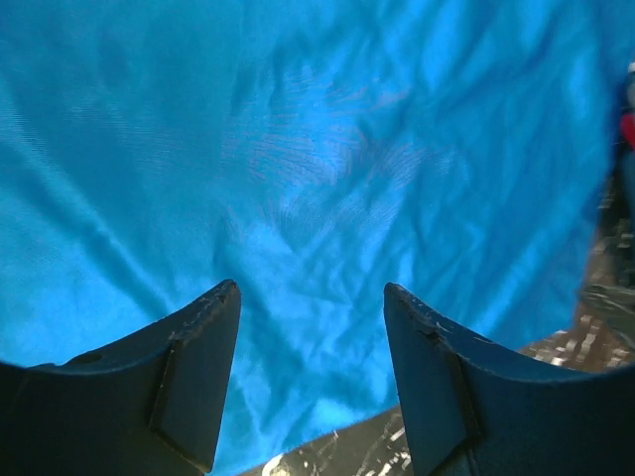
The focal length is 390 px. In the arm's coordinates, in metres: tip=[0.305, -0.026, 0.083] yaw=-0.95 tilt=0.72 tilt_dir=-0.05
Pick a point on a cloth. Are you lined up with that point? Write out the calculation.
Cloth: at (314, 153)
Where the gripper would land if it went straight down: (252, 239)
Gap right in the picture ≈ 0.036 m
Gap up in the picture ≈ 0.044 m
Picture right, in the arm's axes = (cos(yaw), sin(yaw)) = (cos(-0.95), sin(-0.95)) = (0.582, -0.813)
Picture up, in the arm's axes = (-sin(yaw), cos(yaw)) = (0.813, 0.582)
Move = gap right × picture right + gap up × picture up = 0.036 × (0.582, -0.813) + 0.044 × (0.813, 0.582) = (0.057, -0.004) m
New position = tip + move = (0.305, -0.026) + (0.057, -0.004) = (0.362, -0.030) m
Distance to move = √(0.057² + (-0.004)²) = 0.057 m
Lined up (within 0.02 m)? 0.057 ≥ 0.02, so no
